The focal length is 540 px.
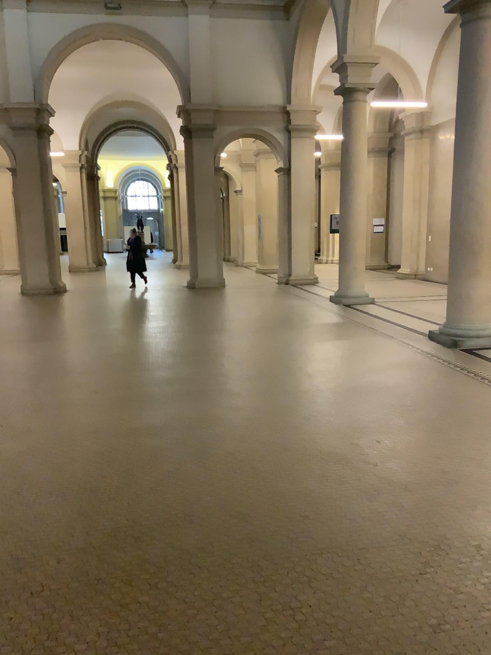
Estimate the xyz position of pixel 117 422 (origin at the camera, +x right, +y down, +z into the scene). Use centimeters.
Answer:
(-103, 83, 441)

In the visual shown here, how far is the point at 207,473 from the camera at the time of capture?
3488 millimetres

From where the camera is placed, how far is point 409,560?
2553mm

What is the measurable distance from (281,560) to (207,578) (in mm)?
363

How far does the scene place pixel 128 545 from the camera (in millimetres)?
2721

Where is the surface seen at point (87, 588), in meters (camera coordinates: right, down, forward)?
(-0.69, 1.18, 2.40)

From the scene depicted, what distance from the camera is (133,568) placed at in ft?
8.32

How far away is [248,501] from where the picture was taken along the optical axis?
3125 millimetres

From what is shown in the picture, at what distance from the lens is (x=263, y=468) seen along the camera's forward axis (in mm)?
3547

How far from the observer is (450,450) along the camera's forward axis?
3773 millimetres

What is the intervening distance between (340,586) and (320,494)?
32.5 inches

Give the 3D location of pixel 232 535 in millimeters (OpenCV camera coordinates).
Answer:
(-60, 1099, 2791)

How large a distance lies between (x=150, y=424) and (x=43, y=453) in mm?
844

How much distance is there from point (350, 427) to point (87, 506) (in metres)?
2.06

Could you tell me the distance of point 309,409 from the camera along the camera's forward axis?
4617 mm

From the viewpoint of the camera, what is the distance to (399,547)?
8.71ft
